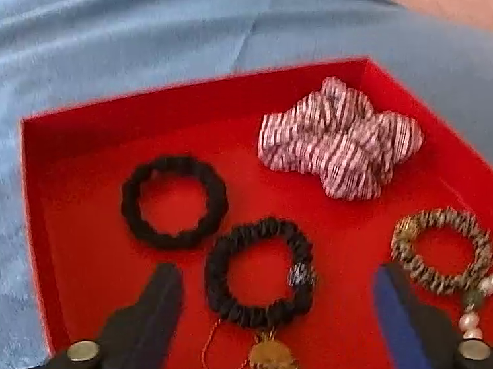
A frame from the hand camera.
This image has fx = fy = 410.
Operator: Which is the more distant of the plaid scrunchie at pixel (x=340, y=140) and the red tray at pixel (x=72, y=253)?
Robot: Of the plaid scrunchie at pixel (x=340, y=140) and the red tray at pixel (x=72, y=253), the camera is farther from the plaid scrunchie.
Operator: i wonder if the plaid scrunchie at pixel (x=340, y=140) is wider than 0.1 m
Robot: No
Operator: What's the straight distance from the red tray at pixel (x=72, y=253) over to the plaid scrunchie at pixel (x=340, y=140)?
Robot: The plaid scrunchie at pixel (x=340, y=140) lies at a distance from the red tray at pixel (x=72, y=253) of about 14.6 cm.
